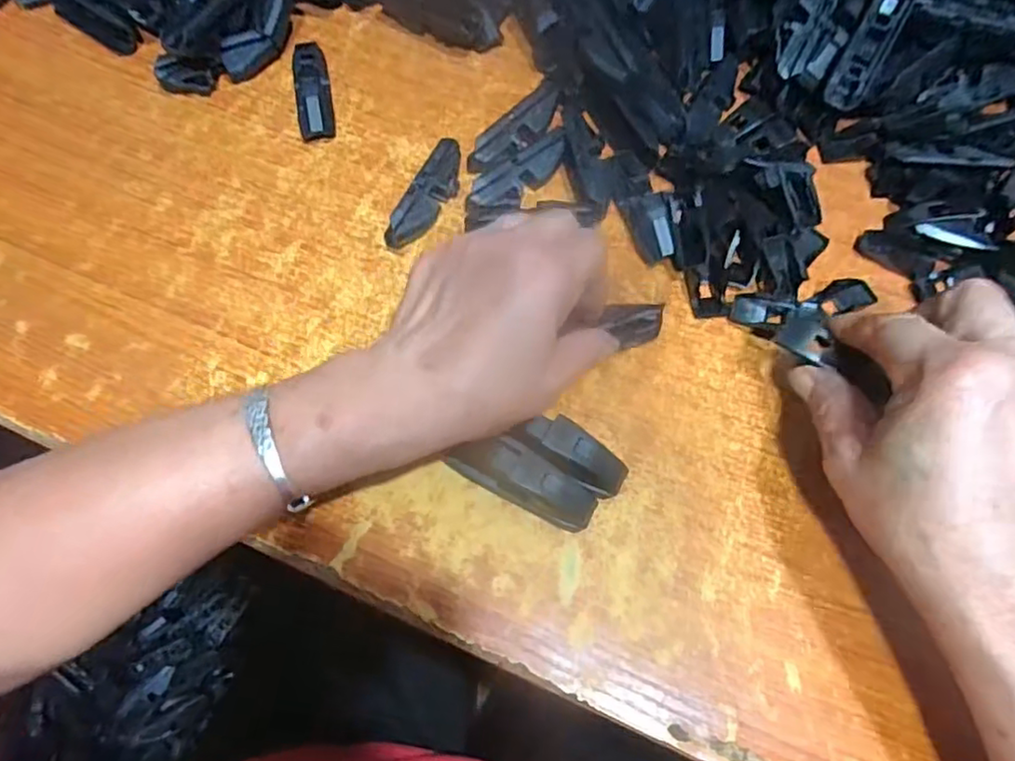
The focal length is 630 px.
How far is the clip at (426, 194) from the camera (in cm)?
35.8
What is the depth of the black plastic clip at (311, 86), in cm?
38.8
